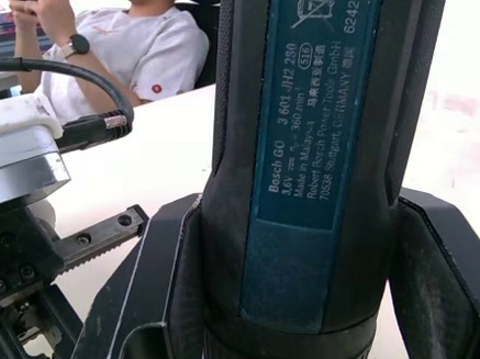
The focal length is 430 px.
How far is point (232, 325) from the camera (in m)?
0.084
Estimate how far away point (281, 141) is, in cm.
6.8
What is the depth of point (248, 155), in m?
0.070
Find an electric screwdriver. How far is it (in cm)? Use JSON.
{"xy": [331, 15], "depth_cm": 6.2}
